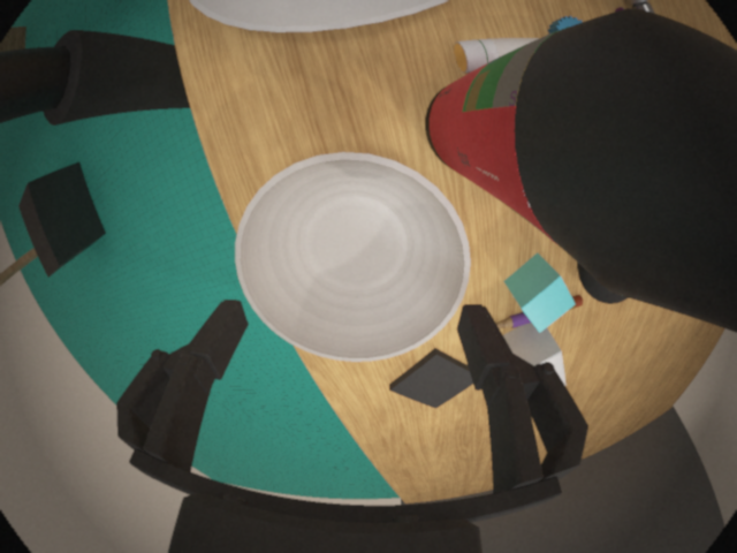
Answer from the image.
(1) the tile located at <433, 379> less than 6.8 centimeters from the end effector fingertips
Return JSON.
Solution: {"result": false}
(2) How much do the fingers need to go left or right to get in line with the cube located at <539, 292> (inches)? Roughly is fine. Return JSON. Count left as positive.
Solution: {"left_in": -4}
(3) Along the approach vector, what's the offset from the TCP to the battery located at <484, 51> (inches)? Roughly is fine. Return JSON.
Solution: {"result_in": 2}
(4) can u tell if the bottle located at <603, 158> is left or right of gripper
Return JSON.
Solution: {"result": "right"}
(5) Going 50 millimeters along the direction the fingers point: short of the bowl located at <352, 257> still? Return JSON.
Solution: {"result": true}
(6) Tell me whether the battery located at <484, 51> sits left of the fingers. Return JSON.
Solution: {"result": false}
